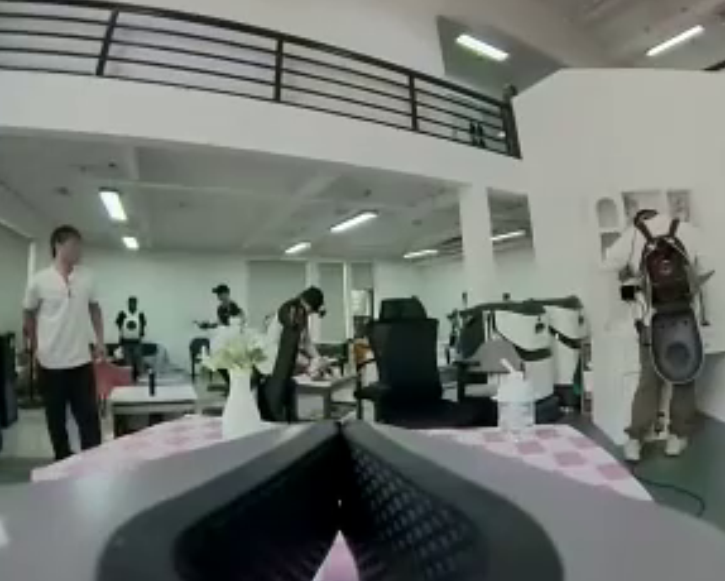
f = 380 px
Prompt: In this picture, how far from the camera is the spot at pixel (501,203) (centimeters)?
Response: Around 418.5 cm

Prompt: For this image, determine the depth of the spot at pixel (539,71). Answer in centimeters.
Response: Around 469.1 cm

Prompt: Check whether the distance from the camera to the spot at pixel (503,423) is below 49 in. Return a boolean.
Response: True

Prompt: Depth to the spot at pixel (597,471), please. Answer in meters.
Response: Around 0.646 m

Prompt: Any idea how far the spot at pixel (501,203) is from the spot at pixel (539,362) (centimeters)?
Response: Around 207.2 cm

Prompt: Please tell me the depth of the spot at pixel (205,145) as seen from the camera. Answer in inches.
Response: Around 93.4 in

